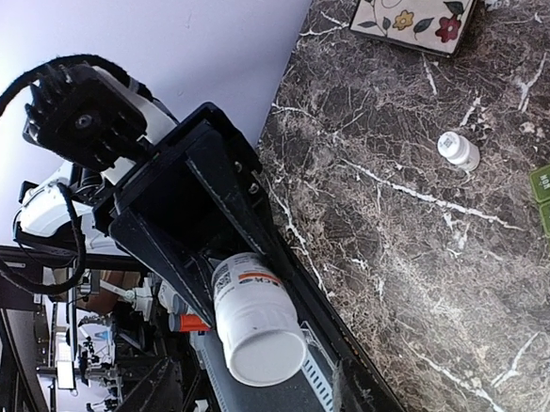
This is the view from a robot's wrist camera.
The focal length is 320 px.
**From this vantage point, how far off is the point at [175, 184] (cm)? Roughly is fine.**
17 cm

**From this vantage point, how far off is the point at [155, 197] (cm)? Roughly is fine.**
17 cm

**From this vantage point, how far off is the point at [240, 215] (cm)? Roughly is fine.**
15 cm

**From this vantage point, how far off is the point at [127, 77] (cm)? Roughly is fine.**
14 cm

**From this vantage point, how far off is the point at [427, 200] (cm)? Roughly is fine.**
34 cm

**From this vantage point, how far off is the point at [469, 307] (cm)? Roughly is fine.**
28 cm

